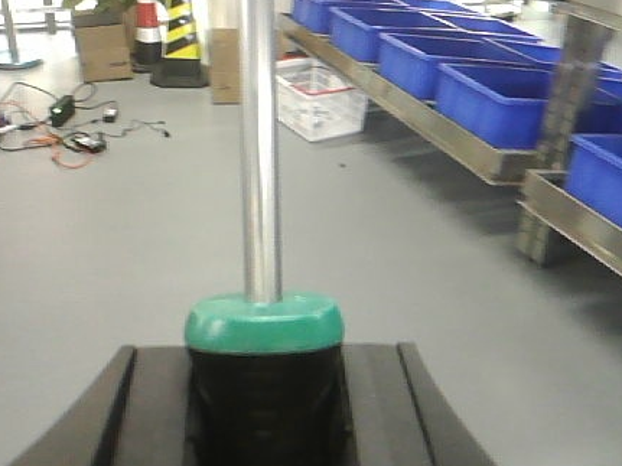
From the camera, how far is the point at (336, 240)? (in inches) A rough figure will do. It's about 93 in away.
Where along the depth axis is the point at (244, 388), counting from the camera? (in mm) 97 mm from the camera.
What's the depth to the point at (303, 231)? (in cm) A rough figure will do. Close to 240 cm.
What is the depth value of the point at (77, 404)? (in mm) That's 96 mm.
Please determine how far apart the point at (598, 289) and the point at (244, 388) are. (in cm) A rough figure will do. Around 227 cm.
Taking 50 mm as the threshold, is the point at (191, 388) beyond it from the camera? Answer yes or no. yes
